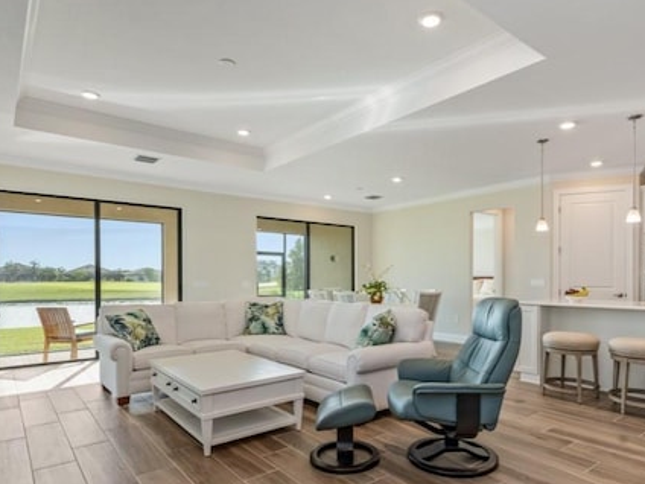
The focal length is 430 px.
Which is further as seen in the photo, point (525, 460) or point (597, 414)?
point (597, 414)

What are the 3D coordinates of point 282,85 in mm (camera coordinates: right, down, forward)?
(-333, -1359, 3998)

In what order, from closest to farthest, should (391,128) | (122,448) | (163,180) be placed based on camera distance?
1. (122,448)
2. (391,128)
3. (163,180)

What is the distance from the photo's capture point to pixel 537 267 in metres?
6.15

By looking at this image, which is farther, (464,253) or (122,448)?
(464,253)

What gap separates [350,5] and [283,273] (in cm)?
617

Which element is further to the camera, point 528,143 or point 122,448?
point 528,143

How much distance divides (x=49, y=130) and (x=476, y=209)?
5840 millimetres

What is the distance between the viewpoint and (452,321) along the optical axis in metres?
7.51

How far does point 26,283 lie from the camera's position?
599 cm

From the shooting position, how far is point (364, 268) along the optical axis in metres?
9.20

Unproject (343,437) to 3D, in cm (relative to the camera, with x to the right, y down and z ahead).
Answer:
(14, 127, 270)

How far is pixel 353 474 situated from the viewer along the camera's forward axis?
8.30ft

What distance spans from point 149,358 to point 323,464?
92.7 inches

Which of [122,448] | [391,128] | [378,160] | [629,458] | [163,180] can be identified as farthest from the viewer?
[163,180]

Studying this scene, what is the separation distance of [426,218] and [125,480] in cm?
660

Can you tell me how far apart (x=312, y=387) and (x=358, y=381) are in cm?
60

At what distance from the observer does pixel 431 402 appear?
8.02 feet

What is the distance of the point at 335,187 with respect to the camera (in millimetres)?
7211

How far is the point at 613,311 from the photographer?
4.07m

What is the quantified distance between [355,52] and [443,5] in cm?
79

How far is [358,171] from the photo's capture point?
5.98 metres

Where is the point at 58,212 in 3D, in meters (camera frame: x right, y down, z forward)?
(-3.54, -0.37, 6.27)
